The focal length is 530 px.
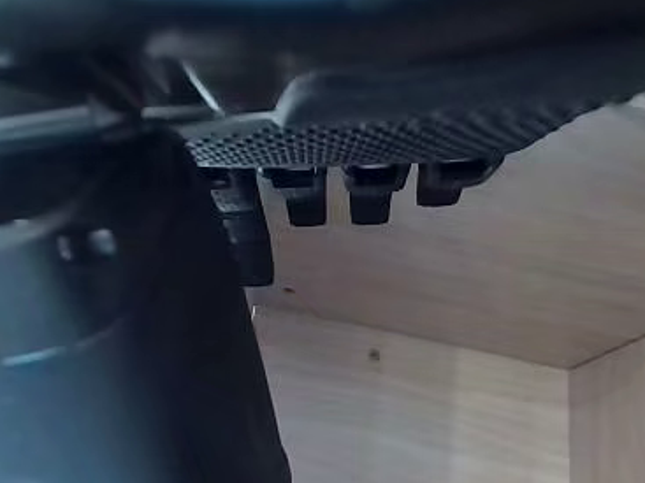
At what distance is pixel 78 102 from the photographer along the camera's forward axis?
0.161 ft

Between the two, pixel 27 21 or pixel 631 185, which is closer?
pixel 27 21

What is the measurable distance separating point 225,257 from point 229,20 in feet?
0.092

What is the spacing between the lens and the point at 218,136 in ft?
0.234

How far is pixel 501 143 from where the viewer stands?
0.079 m

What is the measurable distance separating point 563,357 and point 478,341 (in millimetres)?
75

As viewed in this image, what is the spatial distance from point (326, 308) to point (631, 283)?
216mm

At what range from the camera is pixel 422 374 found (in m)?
0.445

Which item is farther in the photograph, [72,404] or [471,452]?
[471,452]

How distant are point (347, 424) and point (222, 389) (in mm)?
380

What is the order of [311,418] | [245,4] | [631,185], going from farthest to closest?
1. [311,418]
2. [631,185]
3. [245,4]

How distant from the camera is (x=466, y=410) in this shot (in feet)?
1.438

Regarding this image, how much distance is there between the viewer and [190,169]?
62 millimetres

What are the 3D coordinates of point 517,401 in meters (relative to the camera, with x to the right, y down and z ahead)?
(0.168, 0.138, 0.451)

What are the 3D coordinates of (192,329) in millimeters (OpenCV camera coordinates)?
(-14, 9, 56)

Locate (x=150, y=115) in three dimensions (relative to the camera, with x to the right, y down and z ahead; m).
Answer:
(-0.017, -0.013, 0.055)

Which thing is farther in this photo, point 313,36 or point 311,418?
point 311,418

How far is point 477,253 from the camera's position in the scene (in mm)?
350

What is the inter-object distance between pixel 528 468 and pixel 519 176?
26.5cm

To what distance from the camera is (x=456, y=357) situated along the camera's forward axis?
459 mm

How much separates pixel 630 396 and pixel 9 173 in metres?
0.470

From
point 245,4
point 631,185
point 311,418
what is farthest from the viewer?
point 311,418

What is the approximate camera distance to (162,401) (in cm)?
5.2
